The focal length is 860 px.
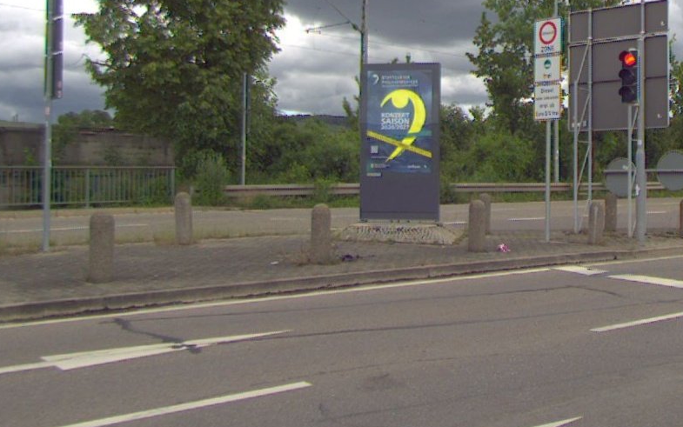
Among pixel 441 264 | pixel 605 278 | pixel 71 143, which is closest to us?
pixel 605 278

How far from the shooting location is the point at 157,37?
24514 mm

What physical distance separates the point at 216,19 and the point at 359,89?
10.9 meters

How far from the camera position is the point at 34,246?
12.3 meters

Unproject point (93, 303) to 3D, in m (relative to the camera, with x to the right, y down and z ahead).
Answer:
(-2.32, 0.81, 8.71)

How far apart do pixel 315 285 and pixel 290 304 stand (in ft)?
4.16

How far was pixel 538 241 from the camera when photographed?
13.4m

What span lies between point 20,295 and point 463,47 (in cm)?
2830

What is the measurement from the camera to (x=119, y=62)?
25.9m

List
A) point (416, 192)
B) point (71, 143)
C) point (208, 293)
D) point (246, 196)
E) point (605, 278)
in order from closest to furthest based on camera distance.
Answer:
point (208, 293), point (605, 278), point (416, 192), point (246, 196), point (71, 143)

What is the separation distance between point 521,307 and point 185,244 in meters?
5.88

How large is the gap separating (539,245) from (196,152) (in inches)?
582

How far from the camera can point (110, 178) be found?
23375 millimetres

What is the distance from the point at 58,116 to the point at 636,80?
1930 cm

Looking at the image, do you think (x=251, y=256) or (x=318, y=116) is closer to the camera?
(x=251, y=256)

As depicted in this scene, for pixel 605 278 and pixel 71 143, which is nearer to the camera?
pixel 605 278

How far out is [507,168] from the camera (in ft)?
109

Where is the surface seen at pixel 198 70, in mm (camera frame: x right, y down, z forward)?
(-3942, -3916, 24832)

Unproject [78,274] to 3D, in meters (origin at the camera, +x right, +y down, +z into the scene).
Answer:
(-2.74, 0.60, 9.70)

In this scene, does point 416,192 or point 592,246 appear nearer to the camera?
point 592,246

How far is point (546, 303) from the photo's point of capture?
28.2 feet

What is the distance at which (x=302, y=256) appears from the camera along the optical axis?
11.0 m

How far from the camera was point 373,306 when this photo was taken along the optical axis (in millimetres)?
8509
